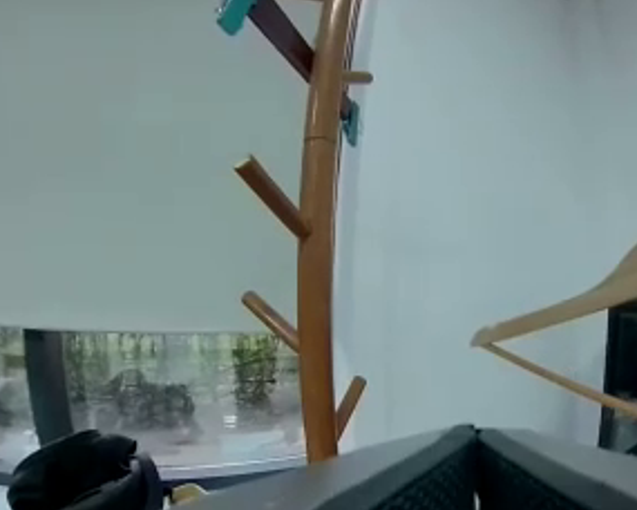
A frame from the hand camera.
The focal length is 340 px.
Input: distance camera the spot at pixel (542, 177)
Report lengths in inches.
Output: around 43.3 inches
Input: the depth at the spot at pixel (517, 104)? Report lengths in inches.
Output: around 43.2 inches
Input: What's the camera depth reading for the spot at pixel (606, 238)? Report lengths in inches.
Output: around 41.9 inches
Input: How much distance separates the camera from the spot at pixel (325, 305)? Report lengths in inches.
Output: around 13.0 inches
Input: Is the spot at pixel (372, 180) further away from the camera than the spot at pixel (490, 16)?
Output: no
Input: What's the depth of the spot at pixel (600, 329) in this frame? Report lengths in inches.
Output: around 40.4 inches
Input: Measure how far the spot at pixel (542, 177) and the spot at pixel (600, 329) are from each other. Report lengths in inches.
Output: around 27.7 inches
